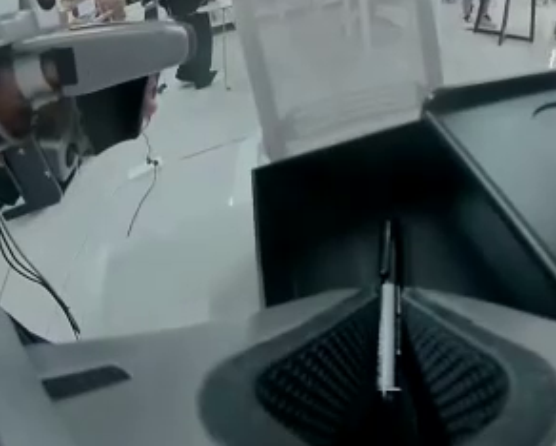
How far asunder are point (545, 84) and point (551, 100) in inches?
0.70

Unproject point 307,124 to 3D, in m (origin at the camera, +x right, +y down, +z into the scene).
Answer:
(0.061, -0.228, 0.659)

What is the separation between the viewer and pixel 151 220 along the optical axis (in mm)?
1556

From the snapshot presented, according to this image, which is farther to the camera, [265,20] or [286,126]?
[286,126]

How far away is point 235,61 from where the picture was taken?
9.144ft

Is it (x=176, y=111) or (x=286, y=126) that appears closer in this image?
(x=286, y=126)

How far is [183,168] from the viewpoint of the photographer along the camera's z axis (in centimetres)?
176.9

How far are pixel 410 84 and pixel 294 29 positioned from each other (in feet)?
1.023

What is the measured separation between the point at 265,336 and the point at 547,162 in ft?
0.493

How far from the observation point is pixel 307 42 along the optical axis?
21.84 inches

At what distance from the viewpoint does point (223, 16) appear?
3.613 meters

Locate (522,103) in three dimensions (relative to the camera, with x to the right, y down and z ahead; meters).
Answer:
(0.155, -0.073, 0.127)

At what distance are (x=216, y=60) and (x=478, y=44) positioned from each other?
2.799 metres

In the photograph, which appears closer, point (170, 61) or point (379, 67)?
point (170, 61)

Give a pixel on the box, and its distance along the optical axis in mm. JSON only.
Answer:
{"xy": [547, 212], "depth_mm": 89}

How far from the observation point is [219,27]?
3803mm

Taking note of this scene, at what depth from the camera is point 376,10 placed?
50.4 centimetres

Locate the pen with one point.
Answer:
(387, 305)

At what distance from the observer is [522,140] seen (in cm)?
11.3
